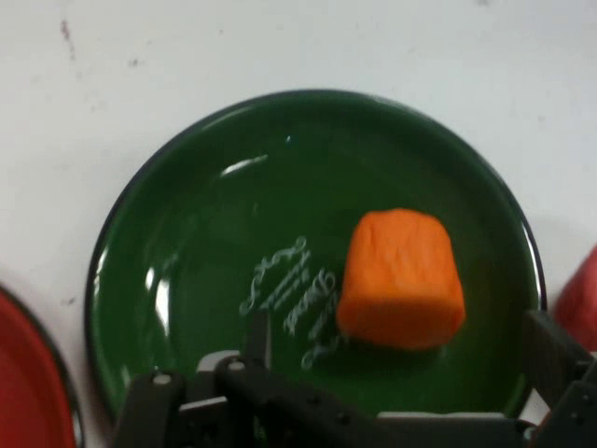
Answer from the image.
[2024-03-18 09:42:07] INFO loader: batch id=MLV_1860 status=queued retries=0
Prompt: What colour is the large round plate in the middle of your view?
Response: The plate is dark green.

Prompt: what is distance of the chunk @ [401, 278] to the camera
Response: 0.240m

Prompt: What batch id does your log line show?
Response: MLV_1860

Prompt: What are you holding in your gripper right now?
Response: Nothing, as far as I can see

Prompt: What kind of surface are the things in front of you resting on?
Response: A white, slightly marked surface

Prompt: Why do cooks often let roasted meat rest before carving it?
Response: Resting lets the juices settle back through the meat, so less runs out when it is cut.

